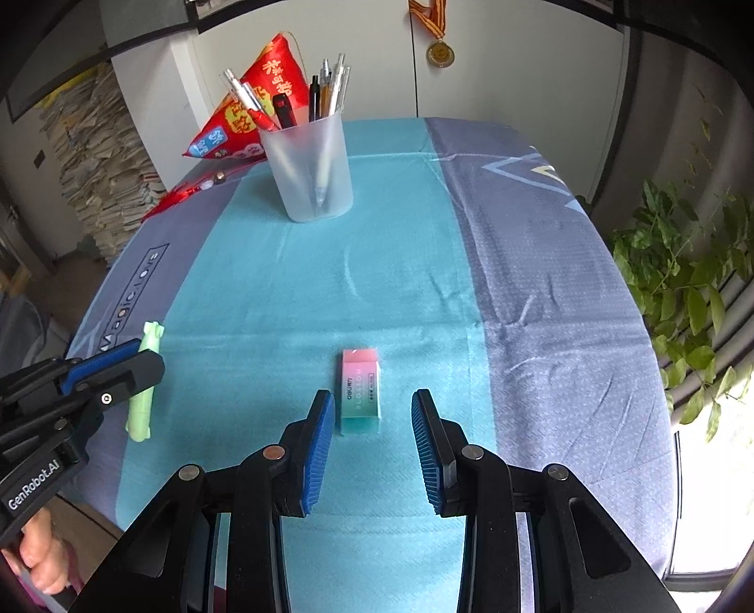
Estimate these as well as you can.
wondering how long the eraser near column 359, row 392 is
Answer in cm. Number only. Answer: 4.6
What does the eraser near column 359, row 392 measure across? Answer in cm. Number only. Answer: 1.9
Tell me how far into the scene the eraser near column 359, row 392 sits, measured from the camera. Answer in cm. Number only. Answer: 14.8
